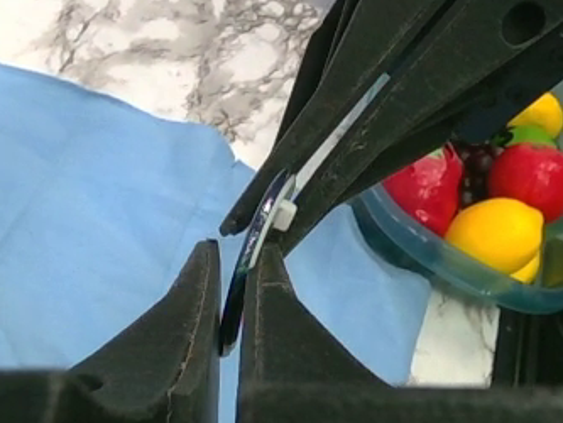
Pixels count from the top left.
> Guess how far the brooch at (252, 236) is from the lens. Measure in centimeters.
14.6 centimeters.
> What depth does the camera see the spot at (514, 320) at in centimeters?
65.3 centimeters.
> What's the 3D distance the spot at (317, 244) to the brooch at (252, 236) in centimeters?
43.0 centimeters.
